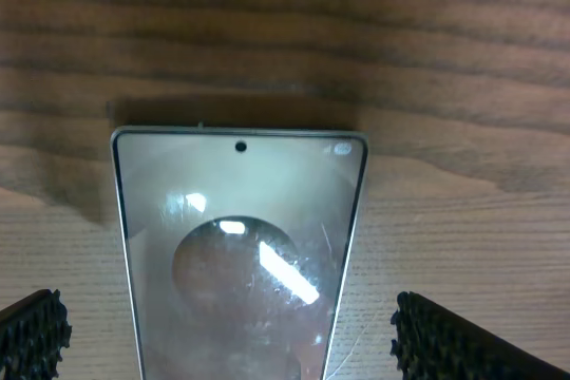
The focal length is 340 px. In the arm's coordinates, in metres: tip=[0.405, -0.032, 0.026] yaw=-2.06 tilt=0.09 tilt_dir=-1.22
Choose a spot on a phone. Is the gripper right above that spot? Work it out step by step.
Phone: pixel (239, 196)
Going straight down, the gripper lands at: (229, 260)
Offset right in the image: about 0.003 m
Offset up in the image: about 0.024 m
Image right, in the arm's axes = (cos(yaw), sin(yaw)) = (cos(-2.06), sin(-2.06)) = (-0.470, -0.883)
Image up, in the arm's axes = (-sin(yaw), cos(yaw)) = (0.883, -0.470)
Move = offset right * image right + offset up * image up = 0.003 * (-0.470, -0.883) + 0.024 * (0.883, -0.470) = (0.020, -0.014) m
New position = tip + move = (0.405, -0.032) + (0.020, -0.014) = (0.425, -0.046) m
Distance to move = sqrt(0.020^2 + (-0.014)^2) = 0.024 m
Lined up (within 0.02 m)? 0.024 >= 0.02, so no
